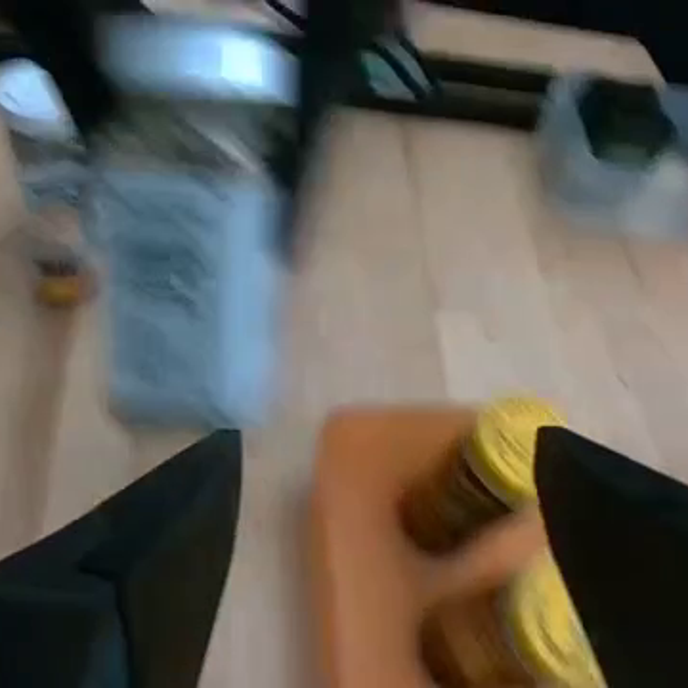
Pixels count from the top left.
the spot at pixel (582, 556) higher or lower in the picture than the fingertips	Lower.
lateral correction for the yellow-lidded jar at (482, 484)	Right: 6 cm.
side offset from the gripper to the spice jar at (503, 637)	Right: 6 cm.
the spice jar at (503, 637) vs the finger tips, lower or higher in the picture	Lower.
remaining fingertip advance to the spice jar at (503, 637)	9 cm.
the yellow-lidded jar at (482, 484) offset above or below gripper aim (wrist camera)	Down: 9 cm.
